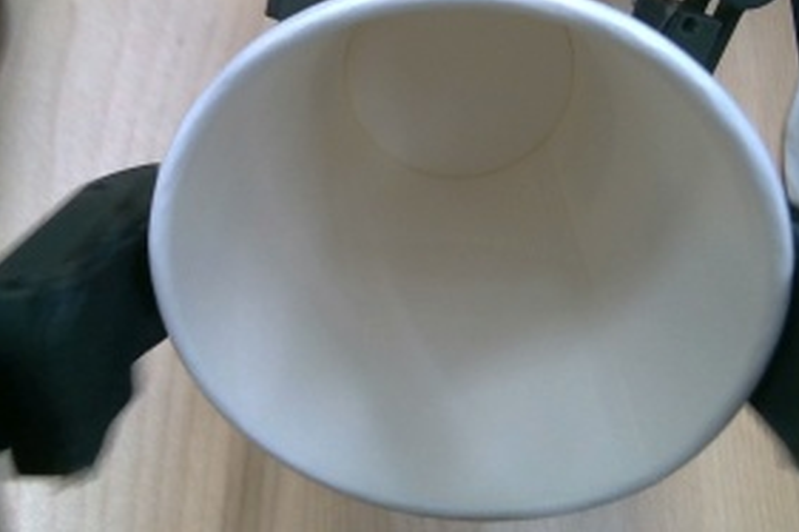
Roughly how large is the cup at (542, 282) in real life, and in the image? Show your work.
Actual size ≈ 7.1 cm
Edge pixels: (194, 108), (748, 385)
Size in pixels = √((748 - 194)² + (385 - 108)²) = 619 px
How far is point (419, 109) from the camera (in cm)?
14.3
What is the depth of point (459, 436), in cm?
8.8
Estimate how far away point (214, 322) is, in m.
0.081
